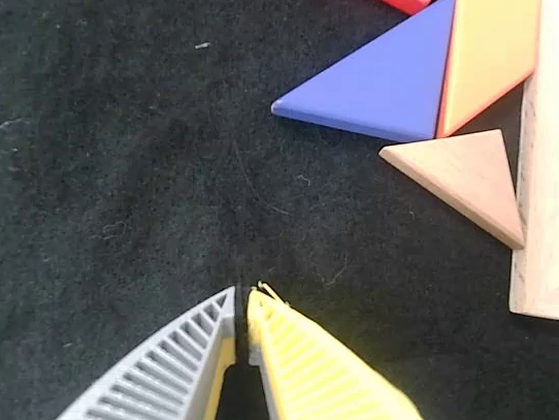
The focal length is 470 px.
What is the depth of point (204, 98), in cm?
14.3
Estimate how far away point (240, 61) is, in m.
0.145
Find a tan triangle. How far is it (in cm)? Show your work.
Position in the image: (464, 169)
Opposite edges: (448, 203), (499, 130)
Span in the image = √((499 − 448)² + (203 − 130)²) = 89 px
Real span ≈ 2.6 cm
Depth = focal length × real span ÷ span in the image = 470 × 2.6 ÷ 89 = 13.7 cm
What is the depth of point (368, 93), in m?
0.136
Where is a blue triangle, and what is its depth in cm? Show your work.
Position in the image: (382, 92)
Opposite edges: (361, 47), (418, 140)
Span in the image = √((418 − 361)² + (140 − 47)²) = 109 px
Real span ≈ 3.2 cm
Depth = focal length × real span ÷ span in the image = 470 × 3.2 ÷ 109 = 13.8 cm
